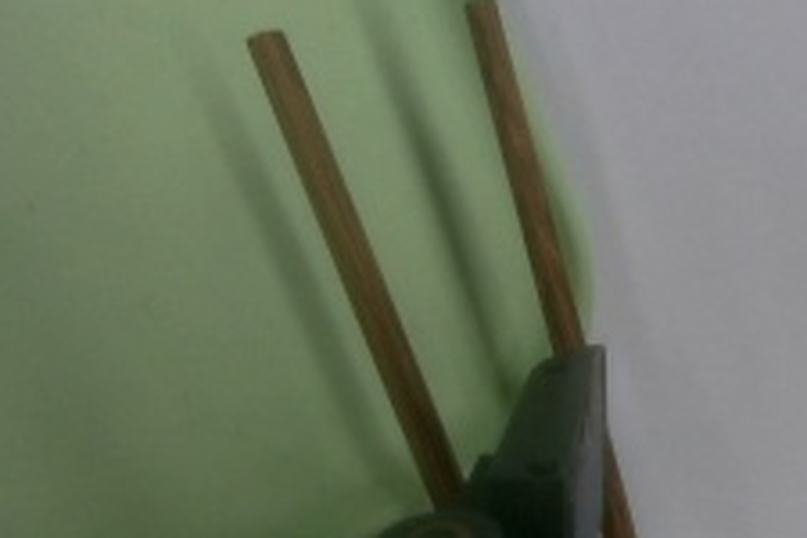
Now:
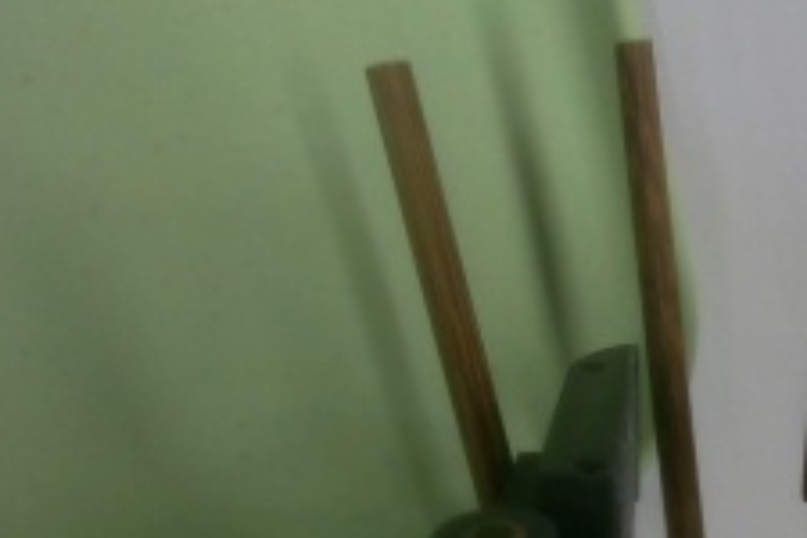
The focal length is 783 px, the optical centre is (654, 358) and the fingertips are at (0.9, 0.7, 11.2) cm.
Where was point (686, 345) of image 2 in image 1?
[581, 315]
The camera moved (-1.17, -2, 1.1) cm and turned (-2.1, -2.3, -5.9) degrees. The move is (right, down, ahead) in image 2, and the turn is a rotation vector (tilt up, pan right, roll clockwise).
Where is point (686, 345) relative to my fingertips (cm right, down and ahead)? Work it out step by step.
Match in image 1: (581, 315)
Lens distortion: small
Without the rotation = (581, 315) rotated by (2.1, 2.3, 5.9) degrees = (619, 281)
Shift in x = 619 - 686 = -67 px
Pixels from centre = 619 - 654 = -35 px
Depth = (focal length × move right - pixels from centre × move ahead) / shift = (783 × (-1.17) - (-35) × 1.1) / (-67) = (-916.11 - (-38.5)) / (-67) = -877.61 / (-67) = 13.1 cm
Right of the camera = (x - centre x) × depth / focal length = (686 - 654) × 13.1 / 783 = 0.5 cm
Down from the camera = (y - centre y) × depth / focal length = (345 - 358) × 13.1 / 783 = -0.2 cm
Offset = (right, down, depth) - fingertips = (0.5, -0.2, 13.1) - (0.9, 0.7, 11.2) = (-0.4, -0.9, 1.9) cm
Is that point where the fingertips would close? no
